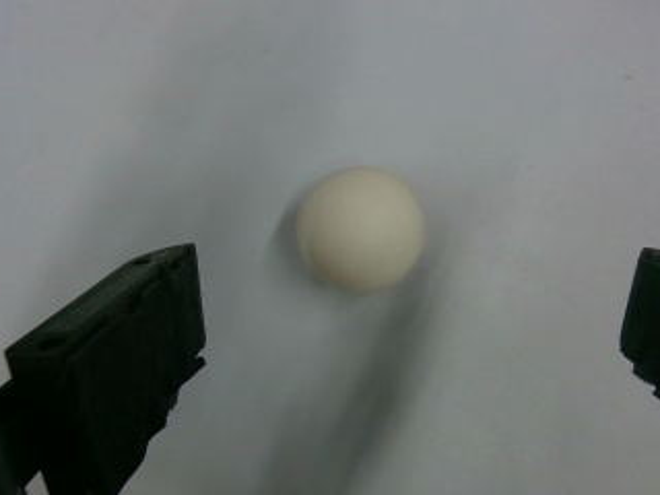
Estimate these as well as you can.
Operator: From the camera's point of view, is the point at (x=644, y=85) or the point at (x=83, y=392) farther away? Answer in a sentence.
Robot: Of the point at (x=83, y=392) and the point at (x=644, y=85), the camera is farther from the point at (x=644, y=85).
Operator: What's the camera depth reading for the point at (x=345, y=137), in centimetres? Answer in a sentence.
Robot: The camera is separated from the point at (x=345, y=137) by 16.5 cm.
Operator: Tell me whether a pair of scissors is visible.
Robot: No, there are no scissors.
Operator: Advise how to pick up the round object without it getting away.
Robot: Centre the jaws on either side of it and close them slowly and evenly so it doesn't roll away.
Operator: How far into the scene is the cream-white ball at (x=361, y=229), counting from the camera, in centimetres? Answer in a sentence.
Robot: Seen from the camera, the cream-white ball at (x=361, y=229) lies at a depth of 12.4 cm.
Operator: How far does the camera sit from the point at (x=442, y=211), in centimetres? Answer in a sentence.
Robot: The picture puts the point at (x=442, y=211) at a depth of 16.0 cm.
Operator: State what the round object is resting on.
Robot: A plain pale surface
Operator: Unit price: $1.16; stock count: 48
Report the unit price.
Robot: The unit price is $1.16.
